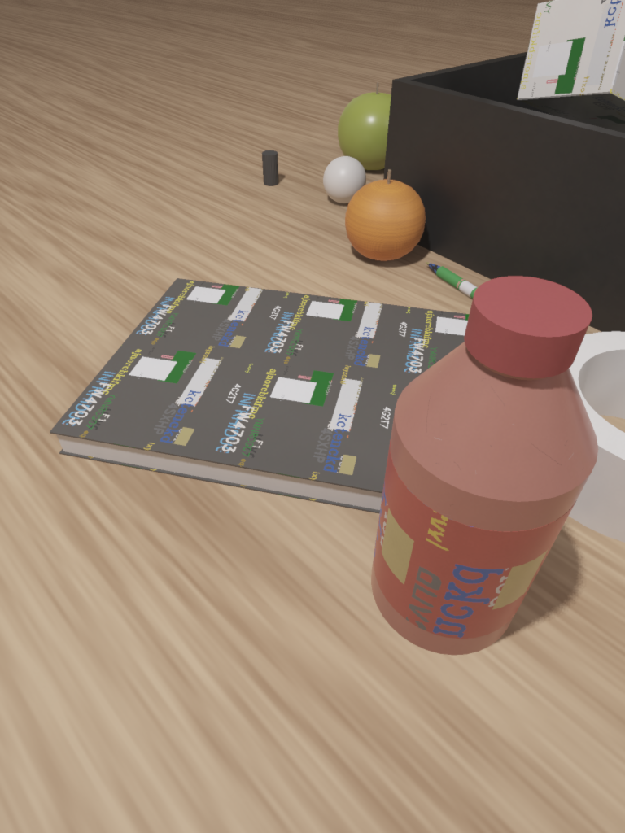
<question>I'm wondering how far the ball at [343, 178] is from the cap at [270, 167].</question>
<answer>3.8 in.</answer>
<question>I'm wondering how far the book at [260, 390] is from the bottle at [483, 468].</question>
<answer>7.1 in.</answer>
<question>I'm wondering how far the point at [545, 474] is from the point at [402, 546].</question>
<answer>2.4 in.</answer>
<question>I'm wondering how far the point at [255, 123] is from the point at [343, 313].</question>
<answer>20.5 in.</answer>
